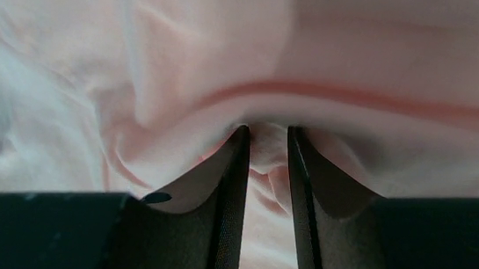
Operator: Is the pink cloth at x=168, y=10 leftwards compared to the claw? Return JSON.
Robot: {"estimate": true}
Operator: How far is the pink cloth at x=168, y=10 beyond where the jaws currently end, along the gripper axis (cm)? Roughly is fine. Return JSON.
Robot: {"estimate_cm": 5}
